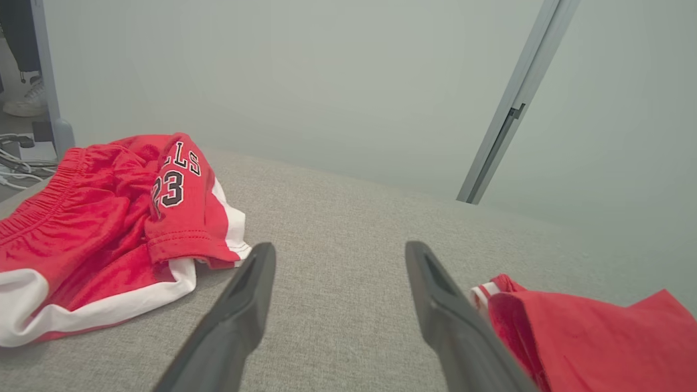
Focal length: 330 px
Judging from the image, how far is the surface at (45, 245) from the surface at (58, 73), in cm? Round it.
Approximately 71 cm
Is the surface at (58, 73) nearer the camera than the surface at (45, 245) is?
No
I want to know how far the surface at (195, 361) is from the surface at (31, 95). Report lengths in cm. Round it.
Approximately 183 cm
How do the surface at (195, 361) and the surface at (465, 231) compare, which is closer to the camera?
The surface at (195, 361)
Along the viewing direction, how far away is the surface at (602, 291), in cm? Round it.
Approximately 34 cm
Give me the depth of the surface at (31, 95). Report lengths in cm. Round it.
Approximately 131 cm
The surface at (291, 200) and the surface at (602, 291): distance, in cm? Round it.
Approximately 35 cm
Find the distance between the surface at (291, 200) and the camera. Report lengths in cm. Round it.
Approximately 37 cm
